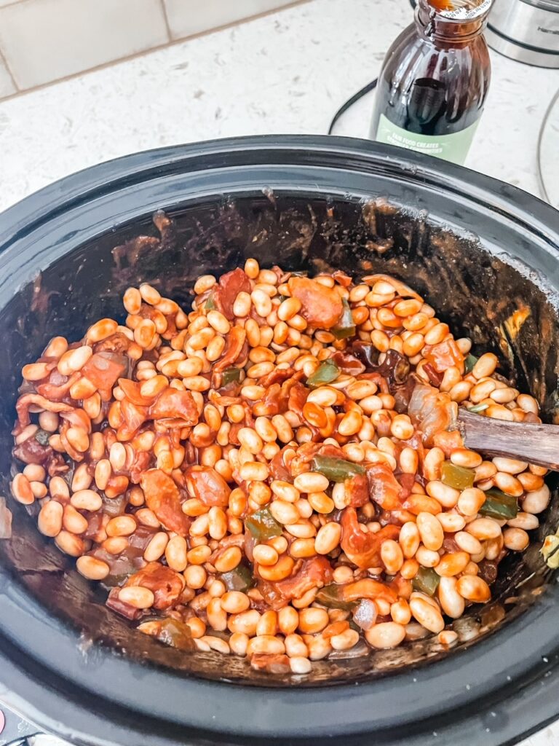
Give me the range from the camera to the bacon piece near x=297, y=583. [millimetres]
492
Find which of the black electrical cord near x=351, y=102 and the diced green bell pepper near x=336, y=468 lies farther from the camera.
black electrical cord
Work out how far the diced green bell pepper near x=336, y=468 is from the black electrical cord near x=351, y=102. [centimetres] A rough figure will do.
34
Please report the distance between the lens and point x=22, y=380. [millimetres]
517
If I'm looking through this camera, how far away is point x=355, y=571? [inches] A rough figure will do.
20
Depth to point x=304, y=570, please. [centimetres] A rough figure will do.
50
